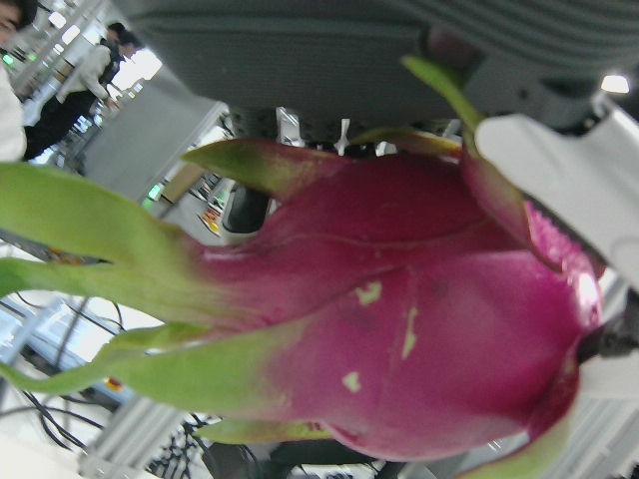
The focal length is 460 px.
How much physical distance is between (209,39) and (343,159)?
45 mm

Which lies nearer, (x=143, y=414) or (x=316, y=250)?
(x=316, y=250)

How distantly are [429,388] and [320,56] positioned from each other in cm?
6.4

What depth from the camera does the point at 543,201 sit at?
74 millimetres

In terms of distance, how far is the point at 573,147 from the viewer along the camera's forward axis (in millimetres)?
67

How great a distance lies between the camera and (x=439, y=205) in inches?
3.76

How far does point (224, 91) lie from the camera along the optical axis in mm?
91

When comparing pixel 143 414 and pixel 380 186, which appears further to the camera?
pixel 143 414

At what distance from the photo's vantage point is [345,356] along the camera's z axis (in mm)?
91

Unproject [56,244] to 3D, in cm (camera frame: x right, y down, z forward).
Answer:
(-5.7, 0.2, 10.0)

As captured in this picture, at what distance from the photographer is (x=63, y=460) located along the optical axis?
0.501m

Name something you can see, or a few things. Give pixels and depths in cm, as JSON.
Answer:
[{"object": "fruit", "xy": [419, 330], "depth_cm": 8.8}]

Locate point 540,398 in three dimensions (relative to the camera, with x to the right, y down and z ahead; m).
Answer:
(0.046, 0.034, 0.096)

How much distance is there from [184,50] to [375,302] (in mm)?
57

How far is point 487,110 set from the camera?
2.86 inches

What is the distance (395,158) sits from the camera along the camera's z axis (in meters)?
0.108

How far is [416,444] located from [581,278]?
0.047m

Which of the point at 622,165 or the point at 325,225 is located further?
the point at 325,225
